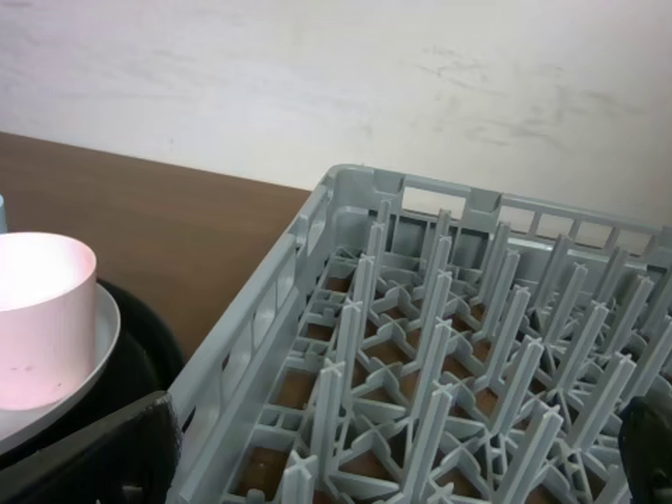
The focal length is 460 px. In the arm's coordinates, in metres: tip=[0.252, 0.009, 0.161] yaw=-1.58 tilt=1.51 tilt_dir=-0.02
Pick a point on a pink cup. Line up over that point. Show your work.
Pink cup: pixel (23, 273)
Spot straight below the gripper: below the picture
Gap right in the picture ≈ -0.217 m
Gap up in the picture ≈ 0.168 m
Picture right, in the arm's axes = (cos(yaw), sin(yaw)) = (cos(-1.58), sin(-1.58)) = (-0.009, -1.000)
Picture up, in the arm's axes = (-sin(yaw), cos(yaw)) = (1.000, -0.009)
Move = gap right × picture right + gap up × picture up = -0.217 × (-0.009, -1.000) + 0.168 × (1.000, -0.009) = (0.170, 0.215) m
New position = tip + move = (0.252, 0.009) + (0.170, 0.215) = (0.422, 0.224) m
Distance to move = √(0.170² + 0.215²) = 0.274 m
Lined up before moving (within 0.02 m)? 0.274 ≥ 0.02, so no
